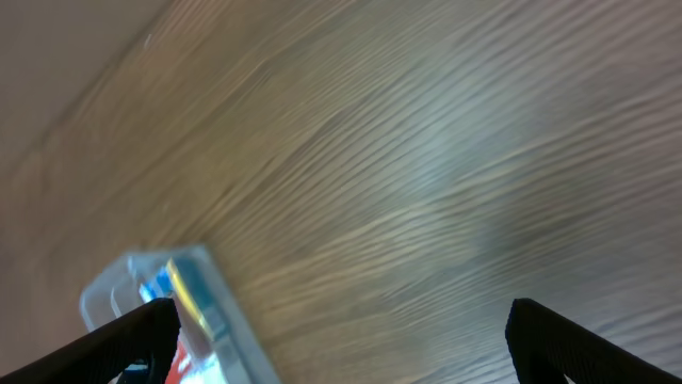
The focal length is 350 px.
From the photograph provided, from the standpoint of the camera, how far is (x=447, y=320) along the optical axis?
0.349 metres

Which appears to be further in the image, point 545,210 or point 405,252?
point 405,252

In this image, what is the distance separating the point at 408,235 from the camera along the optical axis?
1.177 ft

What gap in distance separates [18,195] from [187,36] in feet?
1.552

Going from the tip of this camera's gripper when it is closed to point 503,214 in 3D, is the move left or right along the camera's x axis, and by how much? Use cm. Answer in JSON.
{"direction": "right", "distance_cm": 15.6}

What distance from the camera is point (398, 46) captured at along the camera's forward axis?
35.1cm

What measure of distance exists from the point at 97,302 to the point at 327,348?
40.3 centimetres

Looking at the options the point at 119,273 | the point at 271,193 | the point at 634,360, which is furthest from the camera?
the point at 119,273

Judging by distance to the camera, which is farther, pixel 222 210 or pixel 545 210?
pixel 222 210

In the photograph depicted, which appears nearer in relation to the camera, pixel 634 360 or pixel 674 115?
pixel 634 360

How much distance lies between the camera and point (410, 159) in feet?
1.160

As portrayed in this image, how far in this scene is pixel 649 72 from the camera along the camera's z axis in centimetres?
27.6

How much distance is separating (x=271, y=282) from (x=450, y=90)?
11.76 inches

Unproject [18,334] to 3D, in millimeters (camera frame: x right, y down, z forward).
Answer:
(-606, 273, 652)

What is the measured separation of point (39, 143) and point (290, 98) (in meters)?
0.500

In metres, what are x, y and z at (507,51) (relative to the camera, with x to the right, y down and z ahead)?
(0.155, -0.127, 0.314)

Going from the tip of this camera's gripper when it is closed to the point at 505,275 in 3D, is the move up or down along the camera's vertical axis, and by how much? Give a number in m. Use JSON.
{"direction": "down", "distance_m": 0.046}

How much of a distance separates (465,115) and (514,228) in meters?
0.116

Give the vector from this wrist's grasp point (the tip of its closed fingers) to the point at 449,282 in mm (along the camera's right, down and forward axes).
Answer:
(112, 57, 251)

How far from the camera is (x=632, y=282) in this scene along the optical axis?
0.948ft

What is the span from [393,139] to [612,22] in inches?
8.03

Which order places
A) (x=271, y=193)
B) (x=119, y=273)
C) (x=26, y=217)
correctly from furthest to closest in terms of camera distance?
1. (x=26, y=217)
2. (x=119, y=273)
3. (x=271, y=193)

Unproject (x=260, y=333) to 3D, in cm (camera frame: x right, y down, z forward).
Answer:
(-9.8, 18.1, 43.8)

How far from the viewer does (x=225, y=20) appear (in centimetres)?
43.0

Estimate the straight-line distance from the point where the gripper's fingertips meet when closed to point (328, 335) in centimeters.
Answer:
33.5

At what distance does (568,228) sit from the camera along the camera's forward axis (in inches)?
11.98

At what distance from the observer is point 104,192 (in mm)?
535
